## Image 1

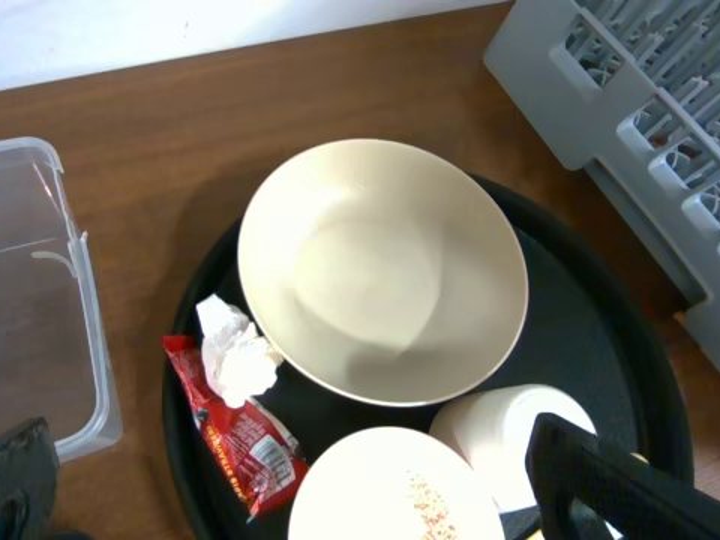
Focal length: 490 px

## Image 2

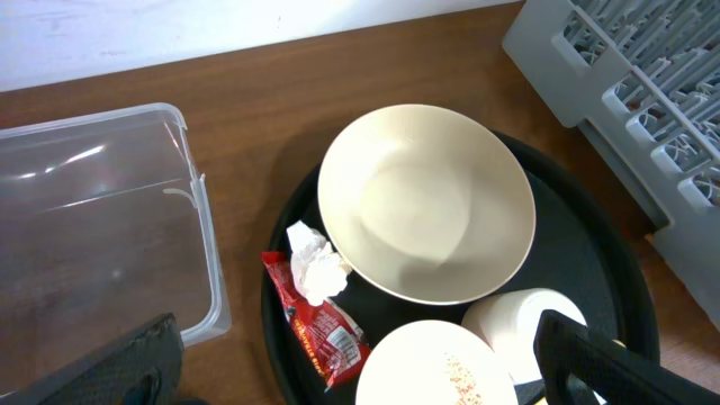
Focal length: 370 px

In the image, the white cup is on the right.
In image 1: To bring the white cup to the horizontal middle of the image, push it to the left.
